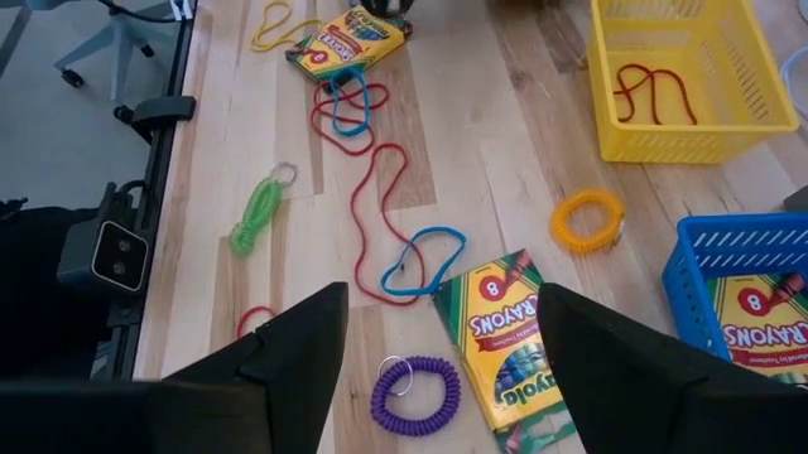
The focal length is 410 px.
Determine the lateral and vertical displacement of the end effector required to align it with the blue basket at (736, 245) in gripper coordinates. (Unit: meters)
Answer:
Aligning the claw with the blue basket at (736, 245) in gripper coordinates takes 0.193 meters right and 0.041 meters down.
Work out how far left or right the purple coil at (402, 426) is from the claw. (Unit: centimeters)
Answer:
Roughly 1.2 centimeters left for the purple coil at (402, 426).
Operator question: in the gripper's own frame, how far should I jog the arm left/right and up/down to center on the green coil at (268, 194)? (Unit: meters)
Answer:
The alignment correction needed for the green coil at (268, 194) in the gripper's frame is 0.123 meters left and 0.037 meters down.
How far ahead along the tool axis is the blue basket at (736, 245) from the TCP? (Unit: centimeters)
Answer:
13.4 centimeters ahead.
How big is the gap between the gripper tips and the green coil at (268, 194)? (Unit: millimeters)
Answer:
Around 264 millimeters, I'd say.
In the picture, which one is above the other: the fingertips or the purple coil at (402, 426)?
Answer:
In the picture, the fingertips are above the purple coil at (402, 426).
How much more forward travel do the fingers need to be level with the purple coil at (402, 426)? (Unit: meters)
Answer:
0.094 meters or so.
